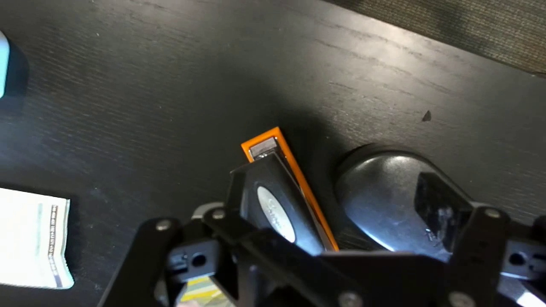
z offset the point at [163, 170] from the stapler near [283, 196] (millimeters):
90
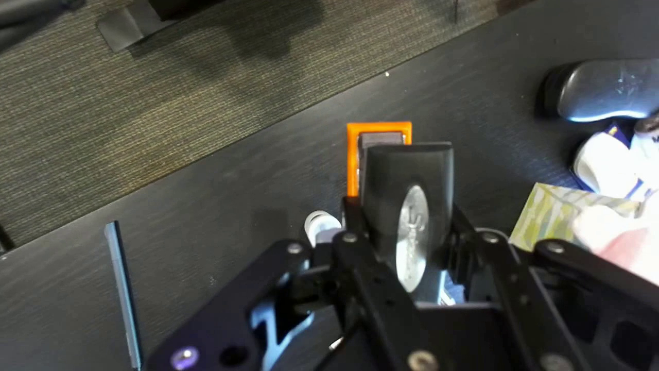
z offset the point at [275, 49] from the stapler near [388, 165] (millimeters):
880
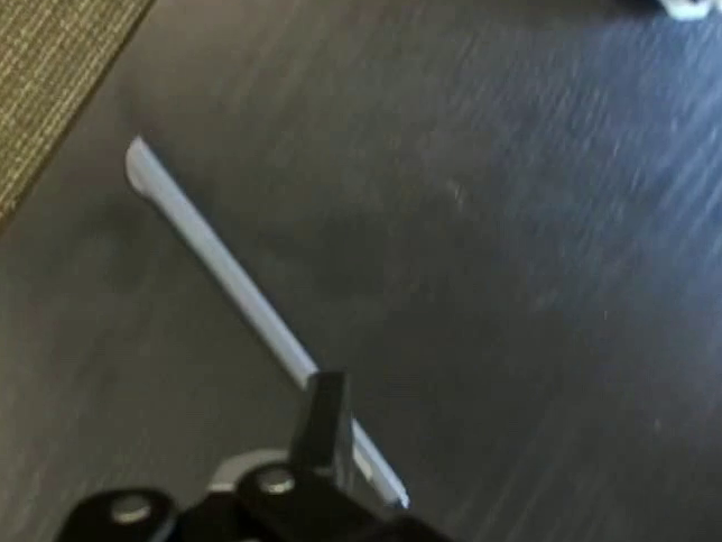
z offset the table near [544, 253] from the point at [70, 360] (millimeters):
54
